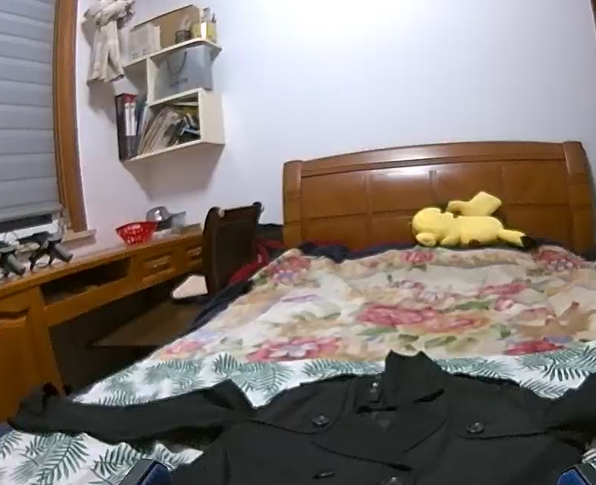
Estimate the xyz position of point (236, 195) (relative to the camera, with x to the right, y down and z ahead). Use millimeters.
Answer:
(-337, -262, 2527)

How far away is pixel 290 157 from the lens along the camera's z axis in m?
2.406

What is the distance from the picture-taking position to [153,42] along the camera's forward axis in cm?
243.3

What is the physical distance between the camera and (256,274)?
1.847m

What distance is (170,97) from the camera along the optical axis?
7.639 feet

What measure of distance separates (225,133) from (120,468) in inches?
84.82

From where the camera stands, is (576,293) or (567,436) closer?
(567,436)

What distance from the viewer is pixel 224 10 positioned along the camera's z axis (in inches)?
95.85

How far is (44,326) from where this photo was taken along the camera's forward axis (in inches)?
54.17

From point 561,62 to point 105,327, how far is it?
2.411 metres

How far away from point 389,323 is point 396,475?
704 mm

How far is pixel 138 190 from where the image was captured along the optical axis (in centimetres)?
258.5

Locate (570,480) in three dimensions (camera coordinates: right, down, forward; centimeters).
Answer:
(6.6, 5.6, 8.7)

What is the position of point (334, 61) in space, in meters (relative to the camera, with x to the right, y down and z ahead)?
(0.161, -0.948, 2.282)

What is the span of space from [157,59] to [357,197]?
4.486 ft

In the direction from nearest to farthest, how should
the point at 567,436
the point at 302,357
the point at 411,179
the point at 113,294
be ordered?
1. the point at 567,436
2. the point at 302,357
3. the point at 113,294
4. the point at 411,179

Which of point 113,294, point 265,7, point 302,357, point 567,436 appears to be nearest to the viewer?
point 567,436

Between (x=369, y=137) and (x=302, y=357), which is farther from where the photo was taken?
(x=369, y=137)

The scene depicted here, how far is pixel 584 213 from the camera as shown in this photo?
6.116 ft

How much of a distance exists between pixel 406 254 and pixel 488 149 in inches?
27.62

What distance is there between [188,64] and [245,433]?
7.119 ft

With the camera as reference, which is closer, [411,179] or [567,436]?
[567,436]

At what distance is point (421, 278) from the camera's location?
165.7cm
